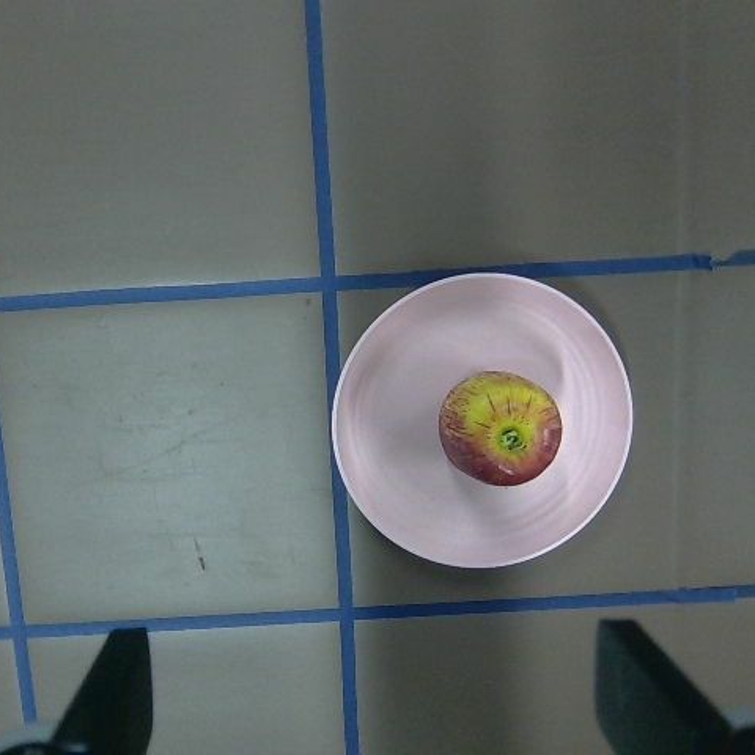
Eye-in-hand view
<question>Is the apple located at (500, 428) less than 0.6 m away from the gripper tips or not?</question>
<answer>Yes.</answer>
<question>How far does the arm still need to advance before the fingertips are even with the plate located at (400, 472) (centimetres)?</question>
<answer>34.6 cm.</answer>
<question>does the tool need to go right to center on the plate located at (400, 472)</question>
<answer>Yes.</answer>
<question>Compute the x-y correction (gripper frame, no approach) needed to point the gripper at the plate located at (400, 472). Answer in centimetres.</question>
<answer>5.0 cm right, then 4.4 cm down.</answer>
